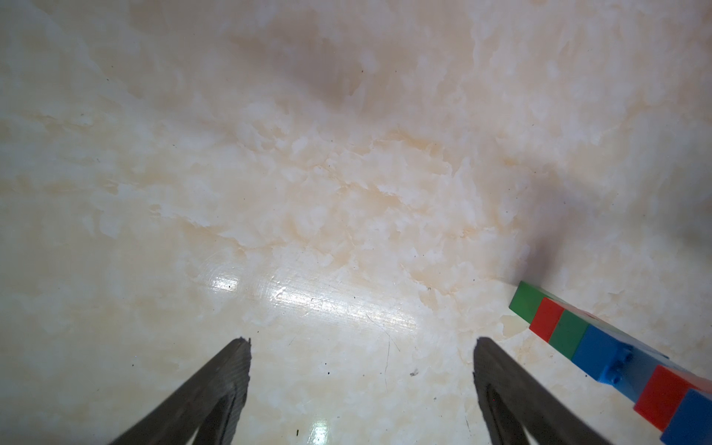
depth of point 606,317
The depth is 12.1 inches.

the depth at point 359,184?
That's 8.2 inches.

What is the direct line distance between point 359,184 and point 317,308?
About 4.3 inches apart.

